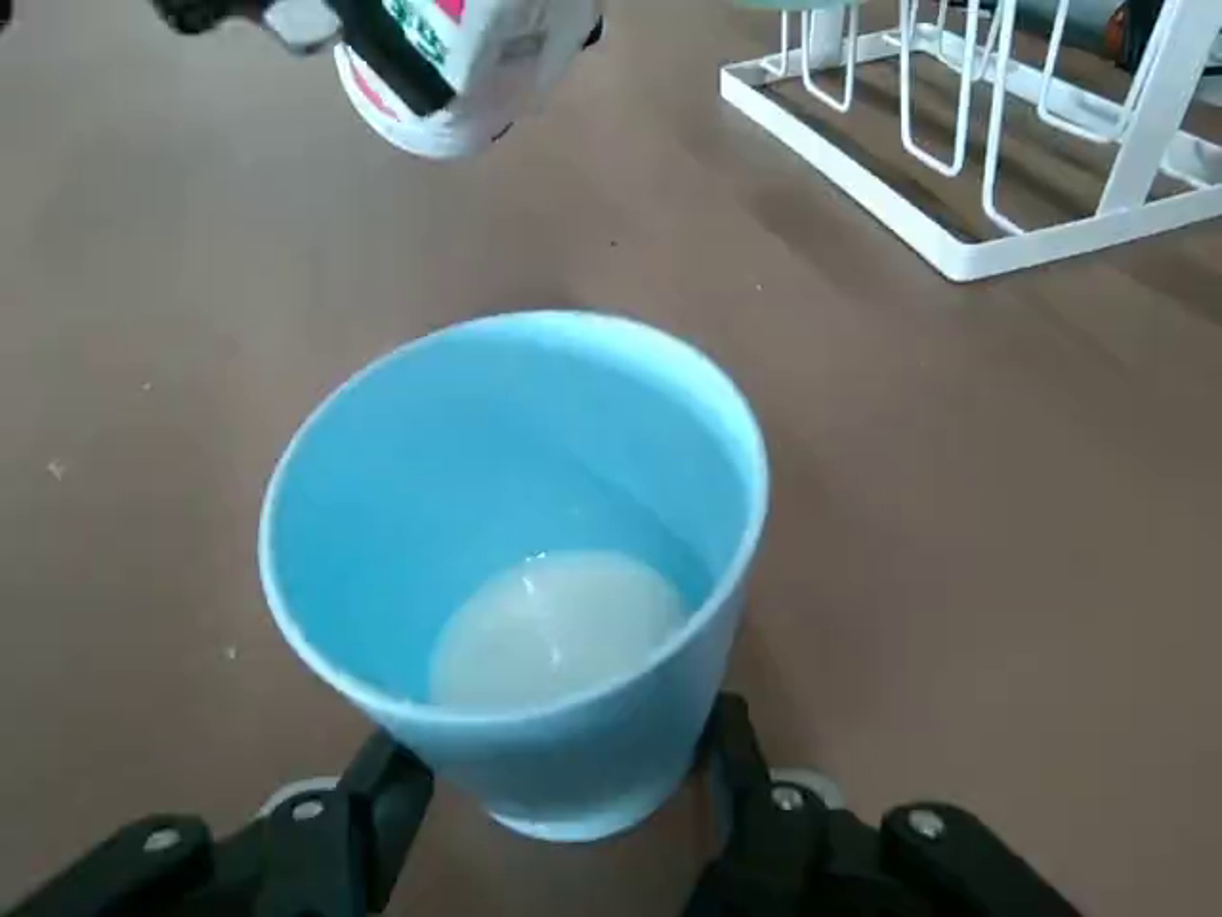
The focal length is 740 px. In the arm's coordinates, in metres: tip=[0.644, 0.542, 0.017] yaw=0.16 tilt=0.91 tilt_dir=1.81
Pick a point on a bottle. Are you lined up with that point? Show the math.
Bottle: at (461, 69)
Going straight down, the gripper lands at: (573, 720)
Error right in the image ≈ -0.017 m
Error up in the image ≈ 0.114 m
Image right, in the arm's axes = (cos(yaw), sin(yaw)) = (cos(0.16), sin(0.16)) = (0.987, 0.159)
Image up, in the arm's axes = (-sin(yaw), cos(yaw)) = (-0.159, 0.987)
Move = error right × image right + error up × image up = -0.017 × (0.987, 0.159) + 0.114 × (-0.159, 0.987) = (-0.035, 0.110) m
Goal = tip + move = (0.644, 0.542) + (-0.035, 0.110) = (0.609, 0.652) m
Distance to move = √((-0.035)² + 0.110²) = 0.115 m
Lined up (within 0.02 m)? 0.115 ≥ 0.02, so no
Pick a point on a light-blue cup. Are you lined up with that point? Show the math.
Light-blue cup: at (516, 554)
Going straight down, the gripper lands at: (573, 720)
Error right in the image ≈ -0.011 m
Error up in the image ≈ 0.031 m
Image right, in the arm's axes = (cos(yaw), sin(yaw)) = (cos(0.16), sin(0.16)) = (0.987, 0.159)
Image up, in the arm's axes = (-sin(yaw), cos(yaw)) = (-0.159, 0.987)
Move = error right × image right + error up × image up = -0.011 × (0.987, 0.159) + 0.031 × (-0.159, 0.987) = (-0.016, 0.029) m
Goal = tip + move = (0.644, 0.542) + (-0.016, 0.029) = (0.628, 0.571) m
Distance to move = √((-0.016)² + 0.029²) = 0.033 m
Lined up (within 0.02 m)? 0.033 ≥ 0.02, so no
